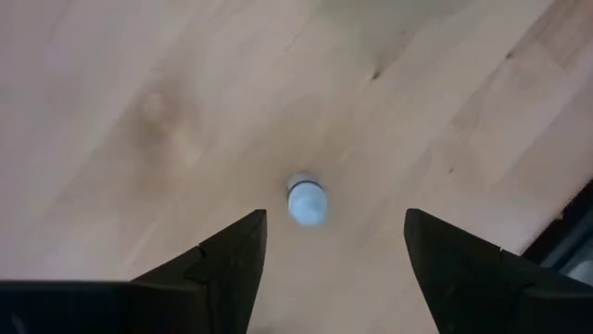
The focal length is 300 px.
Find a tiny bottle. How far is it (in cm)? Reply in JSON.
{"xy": [306, 201], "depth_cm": 13.9}
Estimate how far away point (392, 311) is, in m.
0.17
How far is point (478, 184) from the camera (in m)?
0.16
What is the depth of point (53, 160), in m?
0.15
